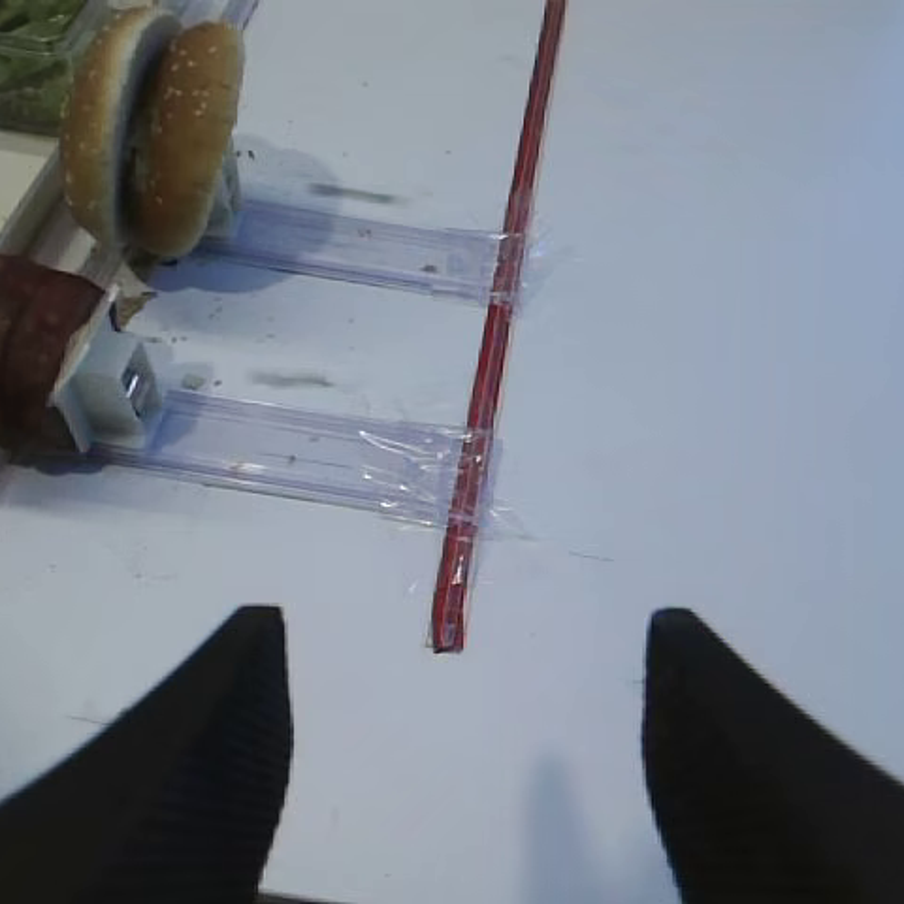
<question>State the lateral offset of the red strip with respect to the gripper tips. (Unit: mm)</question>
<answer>5 millimetres left</answer>
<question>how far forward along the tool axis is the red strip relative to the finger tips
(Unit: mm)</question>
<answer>158 millimetres</answer>
